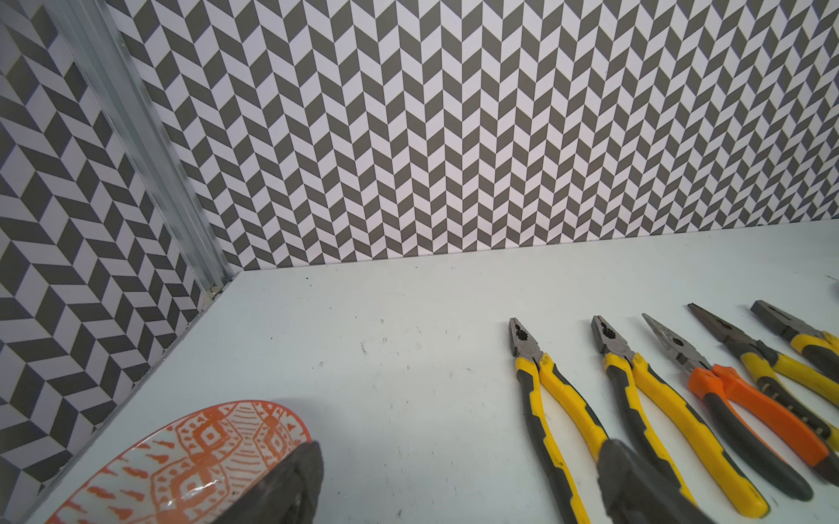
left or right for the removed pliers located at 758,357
right
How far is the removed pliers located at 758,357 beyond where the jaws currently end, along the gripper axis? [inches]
5.7 inches
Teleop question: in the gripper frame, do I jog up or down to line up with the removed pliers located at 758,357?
down
